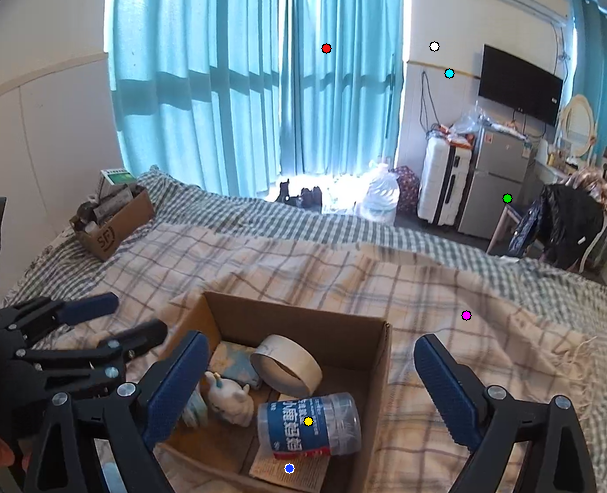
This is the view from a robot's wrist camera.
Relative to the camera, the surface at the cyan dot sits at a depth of 146.9 centimeters.
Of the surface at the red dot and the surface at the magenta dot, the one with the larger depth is the surface at the red dot.
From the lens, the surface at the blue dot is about 19.8 centimeters away.
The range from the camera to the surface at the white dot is 138.7 centimeters.
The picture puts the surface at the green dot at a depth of 146.3 centimeters.
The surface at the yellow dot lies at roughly 19.2 centimeters from the camera.
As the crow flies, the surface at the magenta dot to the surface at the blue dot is 31.0 centimeters.
